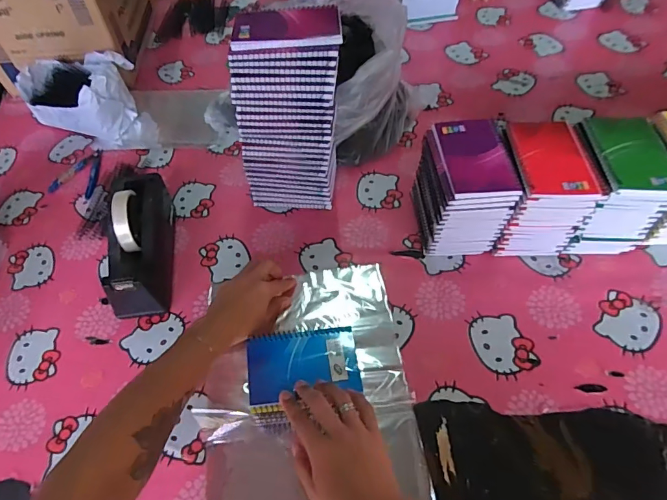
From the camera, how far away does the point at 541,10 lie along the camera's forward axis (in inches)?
42.82

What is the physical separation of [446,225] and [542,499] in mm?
326

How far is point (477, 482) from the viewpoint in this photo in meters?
0.518

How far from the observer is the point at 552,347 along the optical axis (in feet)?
1.991

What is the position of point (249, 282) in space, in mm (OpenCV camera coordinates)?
(-110, 42, 552)

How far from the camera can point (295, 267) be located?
66.4cm

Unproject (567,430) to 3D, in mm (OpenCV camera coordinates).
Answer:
(269, 209, 549)

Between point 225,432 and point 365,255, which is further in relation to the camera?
point 365,255

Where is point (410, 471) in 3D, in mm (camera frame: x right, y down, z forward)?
(85, 252, 518)

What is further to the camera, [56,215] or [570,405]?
[56,215]

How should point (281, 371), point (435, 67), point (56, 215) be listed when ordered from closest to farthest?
point (281, 371)
point (56, 215)
point (435, 67)

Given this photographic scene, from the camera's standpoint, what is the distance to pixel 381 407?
559 millimetres

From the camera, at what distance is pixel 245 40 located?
1.637ft

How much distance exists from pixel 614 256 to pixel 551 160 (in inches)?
7.75

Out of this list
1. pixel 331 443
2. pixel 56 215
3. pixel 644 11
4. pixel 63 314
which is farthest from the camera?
pixel 644 11

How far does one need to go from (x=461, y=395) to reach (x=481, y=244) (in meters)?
0.215

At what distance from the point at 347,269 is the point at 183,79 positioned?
0.615 meters

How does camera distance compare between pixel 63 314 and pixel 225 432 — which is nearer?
pixel 225 432

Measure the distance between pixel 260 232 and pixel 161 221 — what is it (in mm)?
157

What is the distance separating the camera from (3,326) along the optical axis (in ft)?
1.980

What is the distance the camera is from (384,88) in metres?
0.724

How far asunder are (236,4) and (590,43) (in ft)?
2.809

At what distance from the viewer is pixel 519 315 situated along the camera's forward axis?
630 mm
